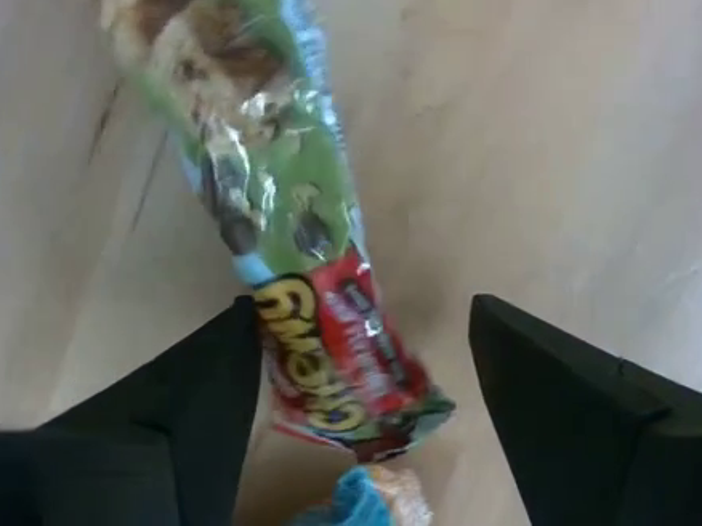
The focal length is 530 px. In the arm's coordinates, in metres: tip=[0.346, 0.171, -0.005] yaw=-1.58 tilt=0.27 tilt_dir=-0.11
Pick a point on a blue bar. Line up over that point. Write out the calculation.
Blue bar: pixel (366, 504)
Going straight down, the gripper lands at: (380, 324)
Offset right in the picture ≈ -0.003 m
Offset up in the picture ≈ -0.035 m
Picture right, in the arm's axes = (cos(yaw), sin(yaw)) = (cos(-1.58), sin(-1.58)) = (-0.009, -1.000)
Picture up, in the arm's axes = (-sin(yaw), cos(yaw)) = (1.000, -0.009)
Move = offset right × picture right + offset up × picture up = -0.003 × (-0.009, -1.000) + (-0.035) × (1.000, -0.009) = (-0.035, 0.003) m
Goal = tip + move = (0.346, 0.171) + (-0.035, 0.003) = (0.311, 0.174) m
Length of the move = √((-0.035)² + 0.003²) = 0.035 m
Already lined up (within 0.02 m)? 0.035 ≥ 0.02, so no
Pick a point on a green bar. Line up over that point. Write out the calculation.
Green bar: pixel (286, 222)
Going straight down, the gripper lands at: (380, 324)
Offset right in the picture ≈ -0.018 m
Offset up in the picture ≈ 0.023 m
Picture right, in the arm's axes = (cos(yaw), sin(yaw)) = (cos(-1.58), sin(-1.58)) = (-0.009, -1.000)
Picture up, in the arm's axes = (-sin(yaw), cos(yaw)) = (1.000, -0.009)
Move = offset right × picture right + offset up × picture up = -0.018 × (-0.009, -1.000) + 0.023 × (1.000, -0.009) = (0.023, 0.018) m
Goal = tip + move = (0.346, 0.171) + (0.023, 0.018) = (0.369, 0.189) m
Length of the move = √(0.023² + 0.018²) = 0.029 m
Already lined up (within 0.02 m)? 0.029 ≥ 0.02, so no
